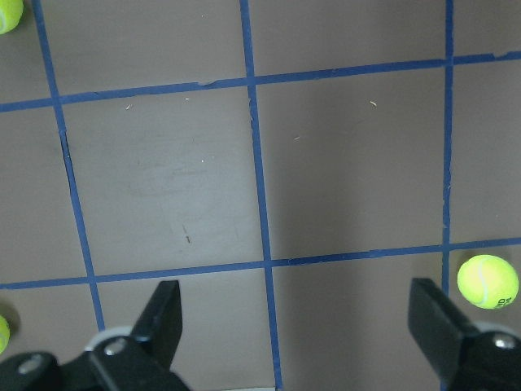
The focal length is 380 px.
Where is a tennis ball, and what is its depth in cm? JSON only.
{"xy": [487, 278], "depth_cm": 46.0}
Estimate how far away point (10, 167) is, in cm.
48.1
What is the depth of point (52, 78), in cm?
45.7
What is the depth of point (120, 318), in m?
0.53
